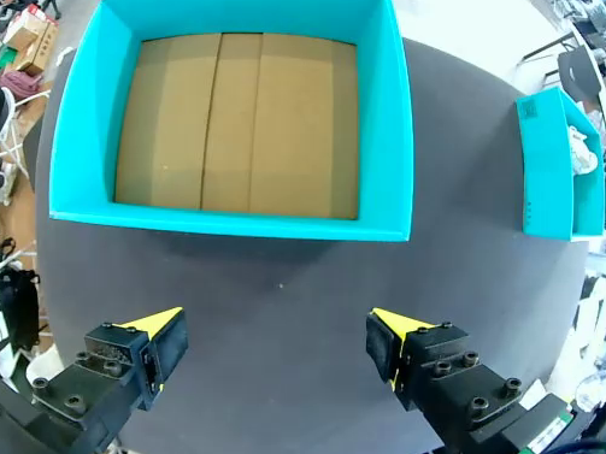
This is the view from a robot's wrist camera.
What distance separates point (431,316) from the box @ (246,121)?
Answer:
43.3 centimeters
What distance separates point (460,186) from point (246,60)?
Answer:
39.6 centimeters
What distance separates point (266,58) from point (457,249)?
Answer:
43.2 centimeters
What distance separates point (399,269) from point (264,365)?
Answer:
25.9 centimeters
